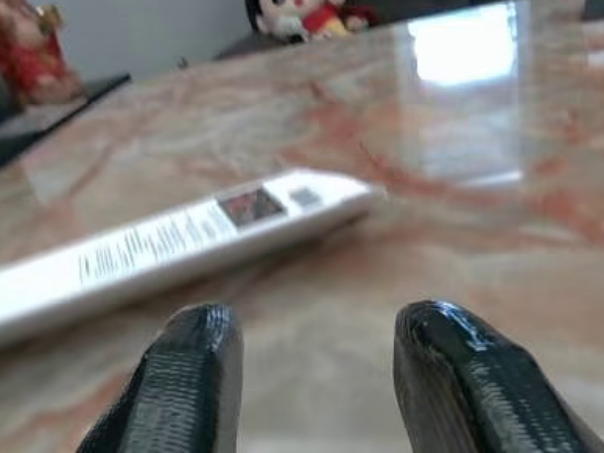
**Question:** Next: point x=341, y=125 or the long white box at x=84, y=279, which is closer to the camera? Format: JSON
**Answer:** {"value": "long white box at x=84, y=279"}

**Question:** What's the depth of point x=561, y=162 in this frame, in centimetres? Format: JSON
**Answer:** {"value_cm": 40.2}

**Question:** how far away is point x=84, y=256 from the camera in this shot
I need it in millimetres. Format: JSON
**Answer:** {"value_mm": 339}

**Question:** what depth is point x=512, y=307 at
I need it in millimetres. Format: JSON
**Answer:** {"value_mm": 278}

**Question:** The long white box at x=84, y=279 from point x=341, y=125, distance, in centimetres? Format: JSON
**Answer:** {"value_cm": 31.4}

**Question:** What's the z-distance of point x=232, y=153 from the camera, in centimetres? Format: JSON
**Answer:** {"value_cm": 56.2}

